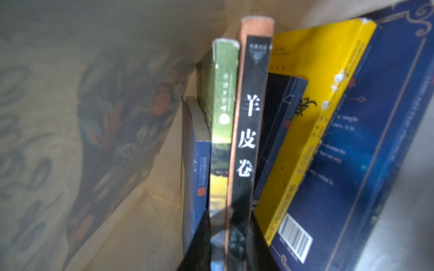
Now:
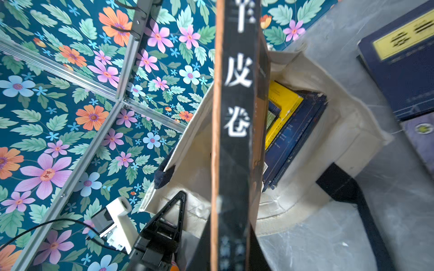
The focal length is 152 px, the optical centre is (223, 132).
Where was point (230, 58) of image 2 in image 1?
moved
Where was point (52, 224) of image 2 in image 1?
out of view
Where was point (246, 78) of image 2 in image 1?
moved
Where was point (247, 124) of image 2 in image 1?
moved
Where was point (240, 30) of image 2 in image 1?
moved
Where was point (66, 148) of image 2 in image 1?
out of view
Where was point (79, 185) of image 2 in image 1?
out of view
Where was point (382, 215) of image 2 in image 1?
out of view
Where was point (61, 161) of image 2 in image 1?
out of view
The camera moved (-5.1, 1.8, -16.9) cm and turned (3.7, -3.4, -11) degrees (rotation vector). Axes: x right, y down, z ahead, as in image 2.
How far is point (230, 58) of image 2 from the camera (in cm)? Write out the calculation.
Same point in image 1: it moved, so can't triangulate
Depth ≈ 5.0 cm
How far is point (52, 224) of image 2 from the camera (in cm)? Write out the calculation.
Same point in image 1: out of view, so can't triangulate
Depth ≈ 51.1 cm
